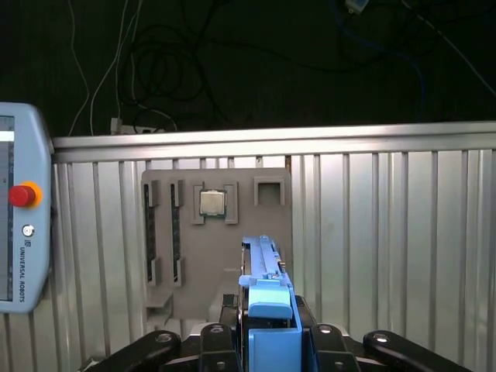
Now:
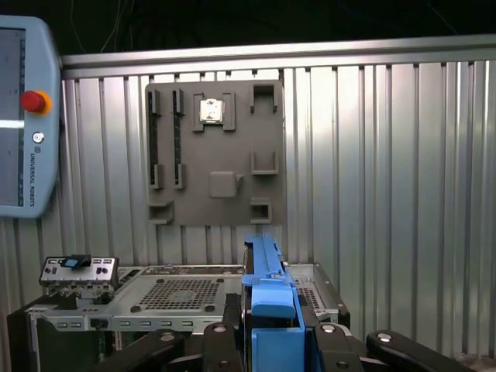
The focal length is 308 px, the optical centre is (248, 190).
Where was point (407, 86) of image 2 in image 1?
[424, 175]
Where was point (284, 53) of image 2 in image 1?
[290, 138]
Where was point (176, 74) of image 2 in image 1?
[174, 159]
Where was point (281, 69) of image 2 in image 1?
[288, 155]
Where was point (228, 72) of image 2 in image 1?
[230, 158]
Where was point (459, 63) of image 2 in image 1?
[482, 151]
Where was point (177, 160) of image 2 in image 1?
[176, 256]
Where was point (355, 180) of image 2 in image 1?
[367, 274]
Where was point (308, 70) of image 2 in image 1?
[318, 157]
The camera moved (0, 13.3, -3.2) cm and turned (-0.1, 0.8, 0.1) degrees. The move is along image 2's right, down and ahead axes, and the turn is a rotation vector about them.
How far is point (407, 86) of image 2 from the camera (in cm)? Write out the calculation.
In image 1: (424, 175)
Lens distortion: small
Corrected for the turn = (424, 175) rotated by (0.1, -0.8, -0.1) degrees = (418, 174)
Disparity in y = 174 − 86 = 88 px
Pixels from centre = 174 − 190 = -16 px
Depth = (focal length × move down − pixels from centre × move ahead) ÷ disparity = (308 × 13.3 − (-16) × (-3.2)) ÷ 88 = (4096.4 − 51.2) ÷ 88 = 4045.2 ÷ 88 = 46.0 cm
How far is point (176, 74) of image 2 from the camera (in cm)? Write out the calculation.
In image 1: (174, 159)
Lens distortion: small
Corrected for the turn = (174, 159) rotated by (0.1, -0.8, -0.1) degrees = (169, 158)
Disparity in y = 158 − 74 = 84 px
Pixels from centre = 158 − 190 = -32 px
Depth = (focal length × move down − pixels from centre × move ahead) ÷ disparity = (308 × 13.3 − (-32) × (-3.2)) ÷ 84 = (4096.4 − 102.4) ÷ 84 = 3994 ÷ 84 = 47.5 cm
